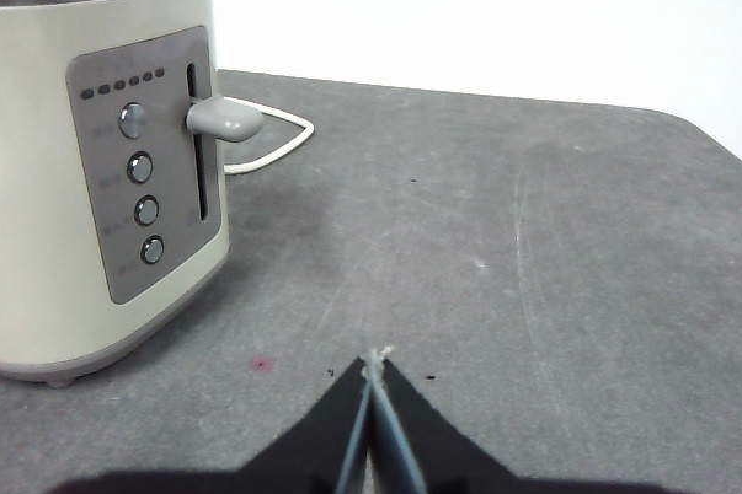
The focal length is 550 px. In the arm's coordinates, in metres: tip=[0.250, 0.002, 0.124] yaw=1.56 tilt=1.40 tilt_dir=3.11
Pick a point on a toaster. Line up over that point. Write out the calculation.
Toaster: pixel (105, 116)
Going straight down, the gripper lands: below the picture
Offset right in the picture ≈ -0.108 m
Offset up in the picture ≈ 0.111 m
Picture right, in the arm's axes = (cos(yaw), sin(yaw)) = (cos(1.56), sin(1.56)) = (0.011, 1.000)
Picture up, in the arm's axes = (-sin(yaw), cos(yaw)) = (-1.000, 0.011)
Move = offset right × picture right + offset up × picture up = -0.108 × (0.011, 1.000) + 0.111 × (-1.000, 0.011) = (-0.112, -0.107) m
New position = tip + move = (0.250, 0.002) + (-0.112, -0.107) = (0.138, -0.105) m
Length of the move = √((-0.112)² + (-0.107)²) = 0.155 m
Already lined up (within 0.02 m)? 0.155 ≥ 0.02, so no
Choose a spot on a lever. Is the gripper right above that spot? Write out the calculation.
Lever: pixel (219, 116)
Going straight down, the gripper lands: below the picture
Offset right in the picture ≈ -0.074 m
Offset up in the picture ≈ 0.148 m
Picture right, in the arm's axes = (cos(yaw), sin(yaw)) = (cos(1.56), sin(1.56)) = (0.011, 1.000)
Picture up, in the arm's axes = (-sin(yaw), cos(yaw)) = (-1.000, 0.011)
Move = offset right × picture right + offset up × picture up = -0.074 × (0.011, 1.000) + 0.148 × (-1.000, 0.011) = (-0.149, -0.072) m
New position = tip + move = (0.250, 0.002) + (-0.149, -0.072) = (0.101, -0.070) m
Length of the move = √((-0.149)² + (-0.072)²) = 0.165 m
Lined up (within 0.02 m)? 0.165 ≥ 0.02, so no
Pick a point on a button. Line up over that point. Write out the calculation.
Button: pixel (132, 121)
Going straight down, the gripper lands: below the picture
Offset right in the picture ≈ -0.103 m
Offset up in the picture ≈ 0.123 m
Picture right, in the arm's axes = (cos(yaw), sin(yaw)) = (cos(1.56), sin(1.56)) = (0.011, 1.000)
Picture up, in the arm's axes = (-sin(yaw), cos(yaw)) = (-1.000, 0.011)
Move = offset right × picture right + offset up × picture up = -0.103 × (0.011, 1.000) + 0.123 × (-1.000, 0.011) = (-0.124, -0.102) m
New position = tip + move = (0.250, 0.002) + (-0.124, -0.102) = (0.126, -0.100) m
Length of the move = √((-0.124)² + (-0.102)²) = 0.161 m
Already lined up (within 0.02 m)? 0.161 ≥ 0.02, so no
